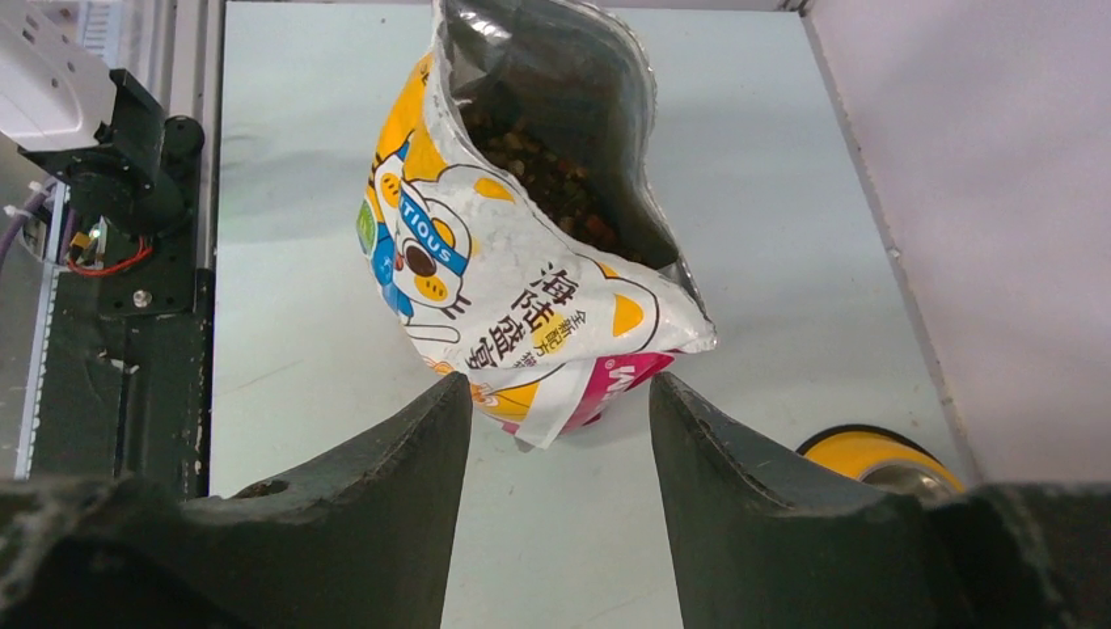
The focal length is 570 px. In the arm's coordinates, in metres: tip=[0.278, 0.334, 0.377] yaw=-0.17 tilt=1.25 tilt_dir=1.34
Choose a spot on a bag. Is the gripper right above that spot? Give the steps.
Bag: at (537, 311)
Going straight down, the gripper lands at: (489, 484)
Error right in the picture ~ 0.015 m
Error up in the picture ~ 0.082 m
Picture right, in the arm's axes = (cos(yaw), sin(yaw)) = (cos(-0.17), sin(-0.17)) = (0.986, -0.169)
Picture up, in the arm's axes = (-sin(yaw), cos(yaw)) = (0.169, 0.986)
Move = error right * picture right + error up * picture up = 0.015 * (0.986, -0.169) + 0.082 * (0.169, 0.986) = (0.029, 0.078) m
New position = tip + move = (0.278, 0.334) + (0.029, 0.078) = (0.307, 0.412) m
Length of the move = sqrt(0.029**2 + 0.078**2) = 0.083 m
Lined up (within 0.02 m)? 0.083 >= 0.02, so no
